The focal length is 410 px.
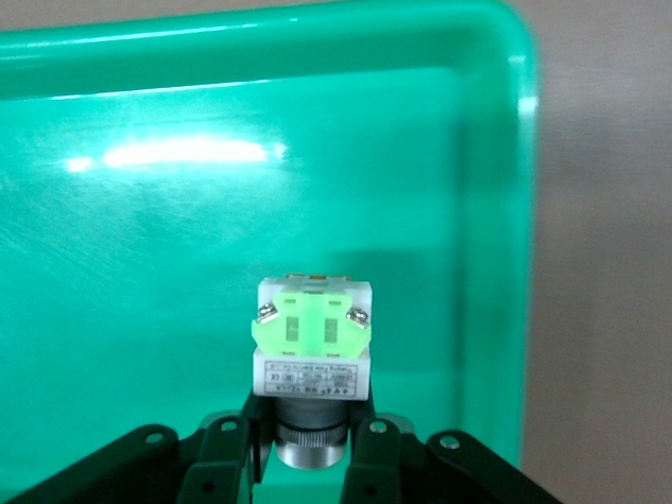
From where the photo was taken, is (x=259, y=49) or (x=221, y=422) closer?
(x=221, y=422)

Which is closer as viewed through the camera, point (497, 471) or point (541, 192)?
point (497, 471)

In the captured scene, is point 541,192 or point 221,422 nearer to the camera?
point 221,422

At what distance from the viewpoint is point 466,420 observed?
0.208 metres

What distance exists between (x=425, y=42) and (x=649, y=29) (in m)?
0.095

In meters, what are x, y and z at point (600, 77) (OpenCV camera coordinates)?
(0.113, -0.074, 0.174)

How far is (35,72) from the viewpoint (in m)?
0.169

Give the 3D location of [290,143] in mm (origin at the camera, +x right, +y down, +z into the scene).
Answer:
(-20, -48, 185)

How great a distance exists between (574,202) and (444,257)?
0.210 feet

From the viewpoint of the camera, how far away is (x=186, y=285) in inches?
7.96

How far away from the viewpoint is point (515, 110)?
15.3 centimetres

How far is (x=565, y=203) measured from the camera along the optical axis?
0.187 metres

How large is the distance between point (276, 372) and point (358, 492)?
0.054 meters

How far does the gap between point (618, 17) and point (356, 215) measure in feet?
0.442

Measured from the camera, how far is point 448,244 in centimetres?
19.3

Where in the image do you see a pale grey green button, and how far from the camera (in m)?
(313, 344), 0.130 m

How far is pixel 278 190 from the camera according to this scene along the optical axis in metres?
0.190

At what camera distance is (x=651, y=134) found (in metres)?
0.178
